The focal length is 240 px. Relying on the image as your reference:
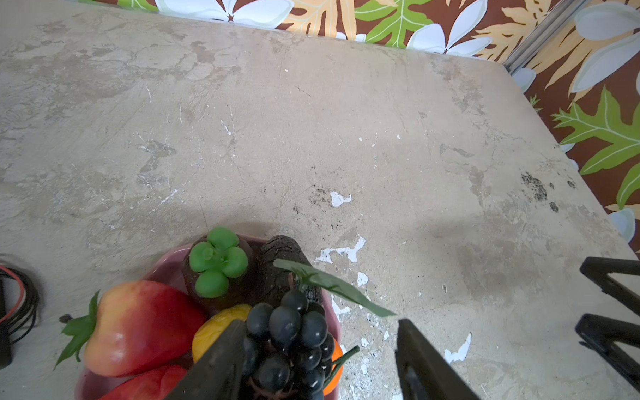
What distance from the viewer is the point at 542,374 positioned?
0.283 meters

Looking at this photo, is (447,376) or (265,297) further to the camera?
(265,297)

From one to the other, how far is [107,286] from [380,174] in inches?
12.94

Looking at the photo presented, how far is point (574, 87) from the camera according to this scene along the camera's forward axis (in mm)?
546

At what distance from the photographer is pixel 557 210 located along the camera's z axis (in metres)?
0.418

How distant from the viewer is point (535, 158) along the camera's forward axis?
0.466m

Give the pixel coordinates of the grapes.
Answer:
[288,331]

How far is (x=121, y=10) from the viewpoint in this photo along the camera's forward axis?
1.175 ft

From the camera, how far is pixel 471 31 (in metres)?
0.554

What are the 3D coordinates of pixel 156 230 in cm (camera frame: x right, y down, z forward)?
(-16.6, 2.9, 24.3)

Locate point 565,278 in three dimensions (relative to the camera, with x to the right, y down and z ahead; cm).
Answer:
(37.0, 11.0, 35.6)

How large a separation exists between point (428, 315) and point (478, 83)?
0.512 meters

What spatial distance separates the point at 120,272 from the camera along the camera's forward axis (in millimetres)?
221

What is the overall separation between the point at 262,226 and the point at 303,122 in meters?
0.165

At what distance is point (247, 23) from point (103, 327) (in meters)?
0.489

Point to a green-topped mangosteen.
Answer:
(217, 261)

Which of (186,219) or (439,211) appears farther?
(439,211)

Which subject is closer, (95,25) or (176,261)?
(176,261)

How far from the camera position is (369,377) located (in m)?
0.235

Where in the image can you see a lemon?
(214, 328)
